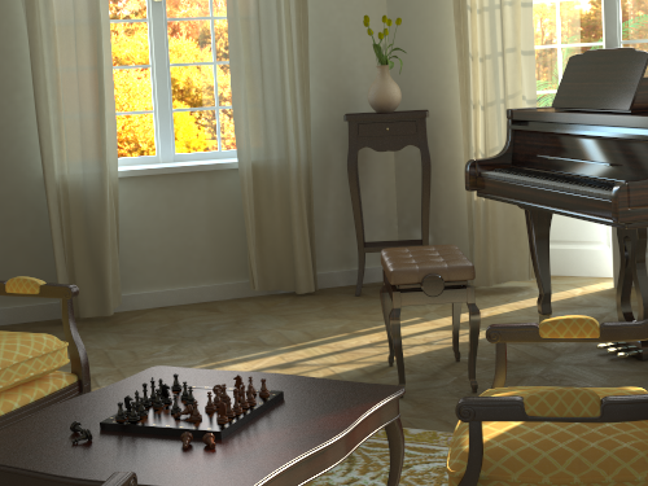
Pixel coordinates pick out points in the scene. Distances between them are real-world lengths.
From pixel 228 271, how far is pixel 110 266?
0.81 metres

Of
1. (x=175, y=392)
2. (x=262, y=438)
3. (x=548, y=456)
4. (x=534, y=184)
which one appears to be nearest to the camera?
(x=548, y=456)

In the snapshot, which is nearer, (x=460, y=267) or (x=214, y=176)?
(x=460, y=267)

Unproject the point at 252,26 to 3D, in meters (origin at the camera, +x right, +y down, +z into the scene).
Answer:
(-0.44, -1.32, 6.98)

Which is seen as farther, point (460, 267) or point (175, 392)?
point (460, 267)

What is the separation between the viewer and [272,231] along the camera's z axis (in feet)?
23.6

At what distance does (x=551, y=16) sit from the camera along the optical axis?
716 centimetres

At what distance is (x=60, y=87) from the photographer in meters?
6.75

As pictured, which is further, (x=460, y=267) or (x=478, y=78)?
(x=478, y=78)

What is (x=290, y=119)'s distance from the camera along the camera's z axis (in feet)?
23.2

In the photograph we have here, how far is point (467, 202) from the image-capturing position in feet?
23.3

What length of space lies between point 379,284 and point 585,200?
9.46ft

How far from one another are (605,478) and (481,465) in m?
0.26

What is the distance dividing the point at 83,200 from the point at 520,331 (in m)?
4.24

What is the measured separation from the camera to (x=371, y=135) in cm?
699

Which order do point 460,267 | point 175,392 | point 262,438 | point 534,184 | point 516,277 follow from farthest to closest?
1. point 516,277
2. point 534,184
3. point 460,267
4. point 175,392
5. point 262,438

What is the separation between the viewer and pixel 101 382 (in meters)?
5.50

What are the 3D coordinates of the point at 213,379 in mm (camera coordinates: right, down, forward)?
(-331, 407, 3533)

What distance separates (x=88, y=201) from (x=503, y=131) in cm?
250

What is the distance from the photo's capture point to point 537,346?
5.65 meters

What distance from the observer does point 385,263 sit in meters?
5.08

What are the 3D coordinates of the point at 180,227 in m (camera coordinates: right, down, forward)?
(-0.88, -0.10, 7.17)

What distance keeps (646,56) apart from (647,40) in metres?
1.99
